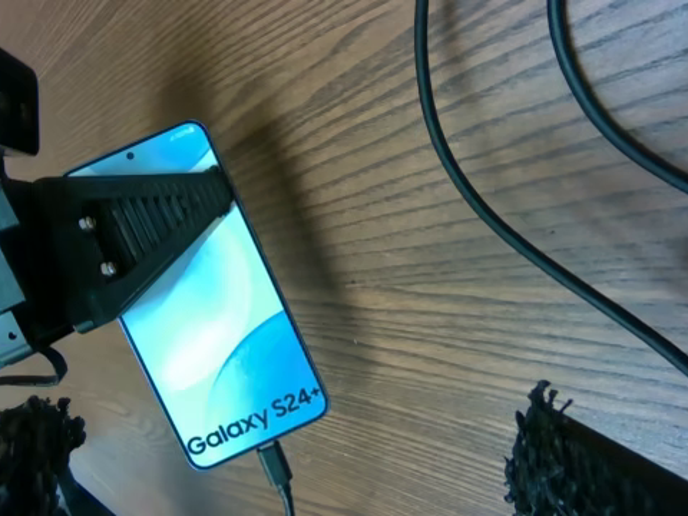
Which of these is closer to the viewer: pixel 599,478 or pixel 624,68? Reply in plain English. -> Pixel 599,478 is nearer.
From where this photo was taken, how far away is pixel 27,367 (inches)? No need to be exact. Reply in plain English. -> 32 inches.
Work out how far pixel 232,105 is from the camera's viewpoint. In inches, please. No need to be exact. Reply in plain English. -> 10 inches.
